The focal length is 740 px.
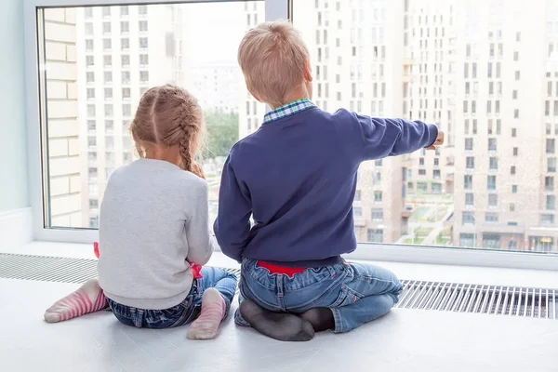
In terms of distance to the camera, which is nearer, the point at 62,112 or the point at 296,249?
the point at 296,249

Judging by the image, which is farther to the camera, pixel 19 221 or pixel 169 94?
pixel 19 221

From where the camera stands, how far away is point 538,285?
241 cm

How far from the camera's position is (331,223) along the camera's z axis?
198cm

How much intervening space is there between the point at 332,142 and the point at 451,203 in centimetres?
95

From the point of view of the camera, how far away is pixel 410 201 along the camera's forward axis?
2.80 meters

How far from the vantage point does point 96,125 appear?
322 centimetres

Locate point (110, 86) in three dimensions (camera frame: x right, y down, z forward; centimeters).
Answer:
(-72, -43, 318)

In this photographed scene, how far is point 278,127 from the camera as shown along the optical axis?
6.42ft

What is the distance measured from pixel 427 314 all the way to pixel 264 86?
0.79 m

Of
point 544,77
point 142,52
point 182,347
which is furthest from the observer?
point 142,52

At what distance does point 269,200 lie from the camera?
1.96 metres

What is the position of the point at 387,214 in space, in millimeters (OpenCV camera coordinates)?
(416, 109, 2848)

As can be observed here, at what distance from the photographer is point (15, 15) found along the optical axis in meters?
3.17

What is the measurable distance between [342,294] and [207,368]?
1.52 feet

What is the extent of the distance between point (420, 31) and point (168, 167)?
120 cm

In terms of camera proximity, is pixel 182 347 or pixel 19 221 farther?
pixel 19 221

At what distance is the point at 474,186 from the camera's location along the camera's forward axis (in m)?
2.71

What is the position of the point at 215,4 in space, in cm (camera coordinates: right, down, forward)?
(-26, -74, 300)

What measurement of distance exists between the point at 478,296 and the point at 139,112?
117 cm

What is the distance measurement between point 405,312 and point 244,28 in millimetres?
1415

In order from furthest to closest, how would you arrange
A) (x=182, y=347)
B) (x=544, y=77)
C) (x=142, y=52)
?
(x=142, y=52) > (x=544, y=77) > (x=182, y=347)

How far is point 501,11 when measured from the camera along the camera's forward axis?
263 centimetres
